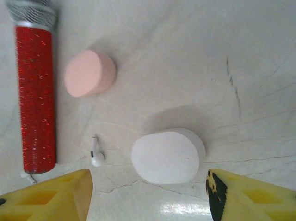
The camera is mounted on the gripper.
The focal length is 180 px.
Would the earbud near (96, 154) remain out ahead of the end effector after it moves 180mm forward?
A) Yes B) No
B
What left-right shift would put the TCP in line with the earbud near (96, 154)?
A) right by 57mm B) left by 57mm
B
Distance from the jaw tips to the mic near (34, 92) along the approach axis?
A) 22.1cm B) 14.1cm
B
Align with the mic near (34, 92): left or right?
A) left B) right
A
